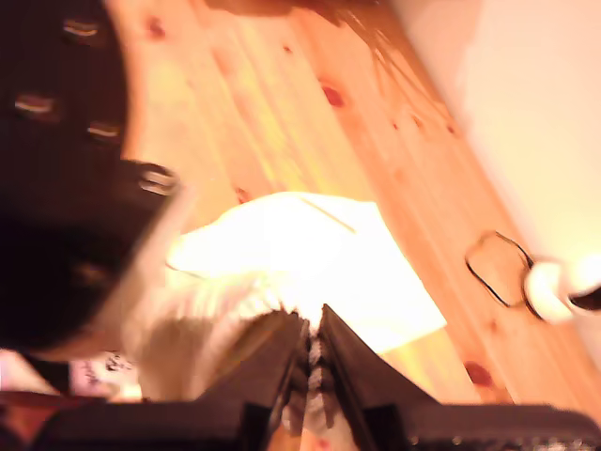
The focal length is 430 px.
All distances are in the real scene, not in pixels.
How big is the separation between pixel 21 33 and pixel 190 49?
480 millimetres

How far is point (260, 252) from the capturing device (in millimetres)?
456

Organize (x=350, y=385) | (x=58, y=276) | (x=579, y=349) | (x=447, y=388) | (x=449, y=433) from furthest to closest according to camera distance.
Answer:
(x=579, y=349), (x=447, y=388), (x=58, y=276), (x=350, y=385), (x=449, y=433)

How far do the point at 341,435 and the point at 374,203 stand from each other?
1.558 feet

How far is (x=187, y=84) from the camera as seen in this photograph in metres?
0.502

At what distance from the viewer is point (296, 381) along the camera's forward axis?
98 mm

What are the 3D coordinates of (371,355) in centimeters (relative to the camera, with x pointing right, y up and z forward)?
(1.5, -2.9, 9.7)

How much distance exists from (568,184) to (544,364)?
247mm

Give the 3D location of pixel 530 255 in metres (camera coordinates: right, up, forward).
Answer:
(0.336, -0.045, 0.645)

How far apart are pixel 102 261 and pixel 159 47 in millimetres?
456

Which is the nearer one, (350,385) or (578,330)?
(350,385)

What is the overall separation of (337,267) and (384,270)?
0.214ft

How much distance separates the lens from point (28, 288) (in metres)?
0.115

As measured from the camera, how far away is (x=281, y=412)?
82 mm

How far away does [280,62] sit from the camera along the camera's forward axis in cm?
58.1

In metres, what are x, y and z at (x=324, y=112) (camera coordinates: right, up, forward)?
(0.025, 0.154, 0.581)

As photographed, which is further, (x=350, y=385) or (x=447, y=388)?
(x=447, y=388)

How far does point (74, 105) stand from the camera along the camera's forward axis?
0.100 metres

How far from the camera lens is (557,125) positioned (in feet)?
1.927

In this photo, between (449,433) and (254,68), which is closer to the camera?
(449,433)

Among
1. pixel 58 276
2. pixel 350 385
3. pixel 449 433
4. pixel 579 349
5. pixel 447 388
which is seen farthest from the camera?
pixel 579 349

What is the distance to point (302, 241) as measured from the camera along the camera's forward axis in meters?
0.481

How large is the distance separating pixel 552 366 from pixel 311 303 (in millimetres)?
584
